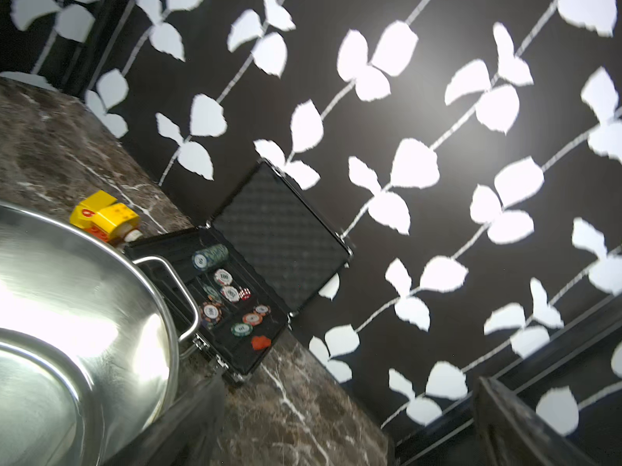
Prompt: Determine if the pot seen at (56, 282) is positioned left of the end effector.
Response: Yes.

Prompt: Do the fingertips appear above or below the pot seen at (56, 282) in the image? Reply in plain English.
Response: The fingertips appear below the pot seen at (56, 282) in the image.

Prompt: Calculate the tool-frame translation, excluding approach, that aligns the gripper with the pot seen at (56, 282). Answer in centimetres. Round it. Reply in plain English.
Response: Aligning the claw with the pot seen at (56, 282) in the gripper frame takes 29 centimetres left and 6 centimetres down.

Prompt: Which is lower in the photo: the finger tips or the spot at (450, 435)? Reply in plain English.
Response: In the photo, the spot at (450, 435) appears lower than the finger tips.

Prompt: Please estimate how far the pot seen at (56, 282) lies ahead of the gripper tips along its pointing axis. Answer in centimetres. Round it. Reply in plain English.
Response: Along where the gripper points, the separation between its tips and the pot seen at (56, 282) is 15 centimetres.

